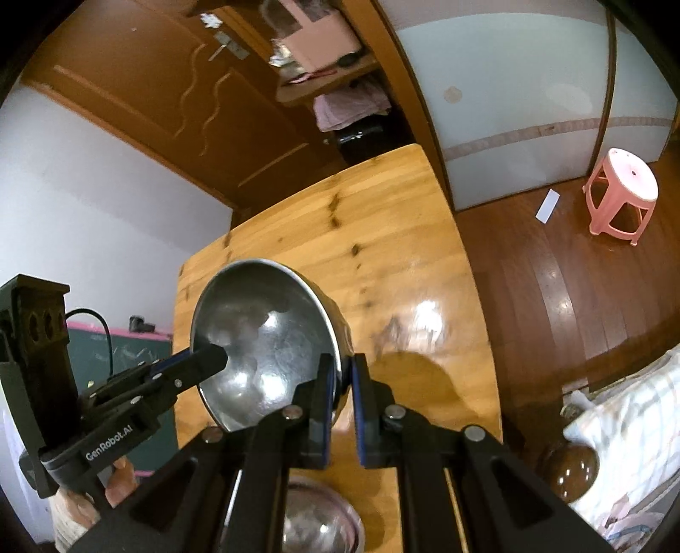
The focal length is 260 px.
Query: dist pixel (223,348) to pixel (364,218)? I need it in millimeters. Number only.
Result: 281
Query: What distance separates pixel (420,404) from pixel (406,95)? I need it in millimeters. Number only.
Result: 633
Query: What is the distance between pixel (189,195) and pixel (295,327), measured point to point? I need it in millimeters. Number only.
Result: 1588
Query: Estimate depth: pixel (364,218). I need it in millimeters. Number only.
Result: 372
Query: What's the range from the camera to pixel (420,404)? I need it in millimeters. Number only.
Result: 265
